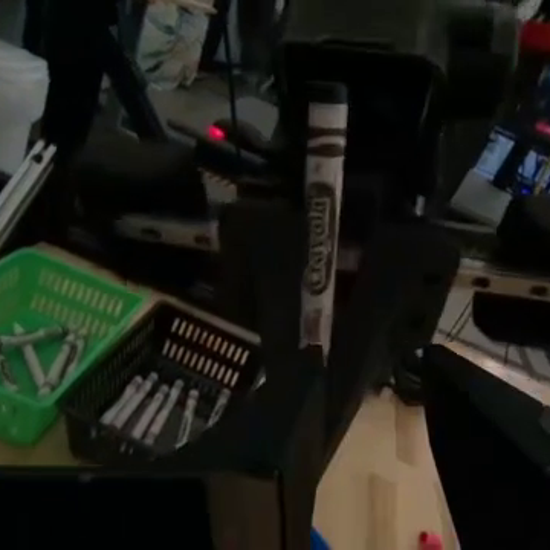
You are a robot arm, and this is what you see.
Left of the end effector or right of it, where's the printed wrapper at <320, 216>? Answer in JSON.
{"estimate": "left"}

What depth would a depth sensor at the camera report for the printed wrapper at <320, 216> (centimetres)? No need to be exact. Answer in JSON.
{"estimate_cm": 12}

